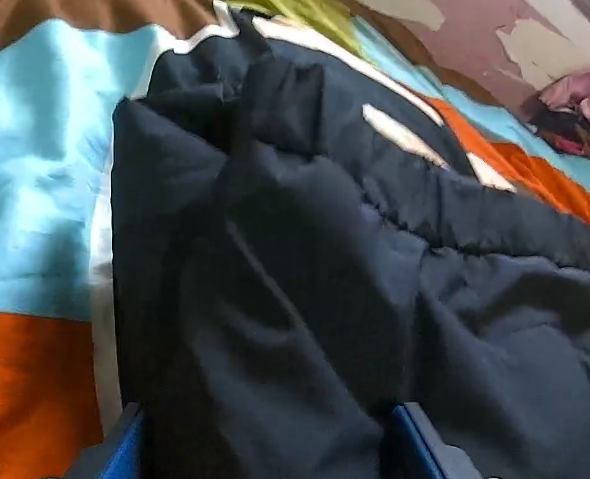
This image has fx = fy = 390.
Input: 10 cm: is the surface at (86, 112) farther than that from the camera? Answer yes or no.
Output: Yes
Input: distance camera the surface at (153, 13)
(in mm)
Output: Estimated at 256 mm.
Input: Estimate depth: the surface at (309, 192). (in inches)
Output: Roughly 4.2 in from the viewpoint.
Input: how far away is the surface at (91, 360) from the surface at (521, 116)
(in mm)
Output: roughly 1209 mm
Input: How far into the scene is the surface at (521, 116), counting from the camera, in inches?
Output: I'd estimate 38.7 in.
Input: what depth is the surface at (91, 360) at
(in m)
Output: Depth: 0.153 m.
